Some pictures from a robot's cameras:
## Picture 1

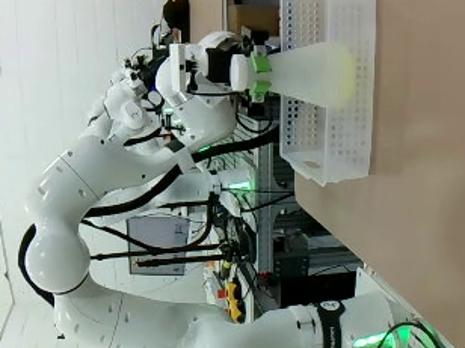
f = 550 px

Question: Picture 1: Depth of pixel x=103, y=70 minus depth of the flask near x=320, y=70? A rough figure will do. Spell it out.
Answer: three thousand eight hundred sixty millimetres

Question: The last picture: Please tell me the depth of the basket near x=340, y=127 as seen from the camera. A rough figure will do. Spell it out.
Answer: seven hundred fifty-three millimetres

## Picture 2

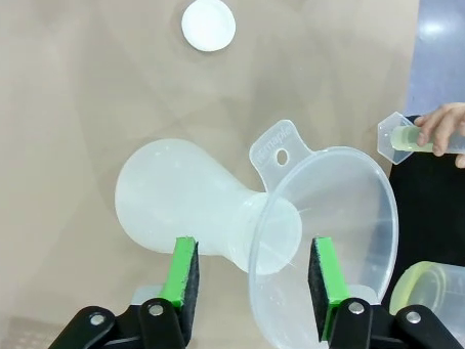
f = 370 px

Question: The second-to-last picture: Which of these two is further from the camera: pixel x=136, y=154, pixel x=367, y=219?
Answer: pixel x=136, y=154

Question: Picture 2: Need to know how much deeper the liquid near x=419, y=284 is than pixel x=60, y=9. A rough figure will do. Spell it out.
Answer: forty-three millimetres

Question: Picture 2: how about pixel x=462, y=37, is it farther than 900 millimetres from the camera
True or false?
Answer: true

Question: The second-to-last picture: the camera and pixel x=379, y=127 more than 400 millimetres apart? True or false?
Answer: true

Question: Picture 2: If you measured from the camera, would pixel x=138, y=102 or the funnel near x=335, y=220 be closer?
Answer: the funnel near x=335, y=220

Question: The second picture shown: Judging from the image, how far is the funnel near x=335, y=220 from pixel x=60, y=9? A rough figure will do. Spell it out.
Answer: two hundred eighty millimetres

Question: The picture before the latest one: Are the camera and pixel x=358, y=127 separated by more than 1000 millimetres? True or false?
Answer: false

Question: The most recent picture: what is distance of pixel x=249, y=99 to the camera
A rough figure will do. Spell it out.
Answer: three hundred eighty-four millimetres

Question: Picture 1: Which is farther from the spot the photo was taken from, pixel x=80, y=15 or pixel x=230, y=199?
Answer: pixel x=80, y=15

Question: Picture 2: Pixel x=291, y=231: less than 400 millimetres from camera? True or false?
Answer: true

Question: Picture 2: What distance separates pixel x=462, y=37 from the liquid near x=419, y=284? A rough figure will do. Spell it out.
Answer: two thousand six hundred forty-three millimetres

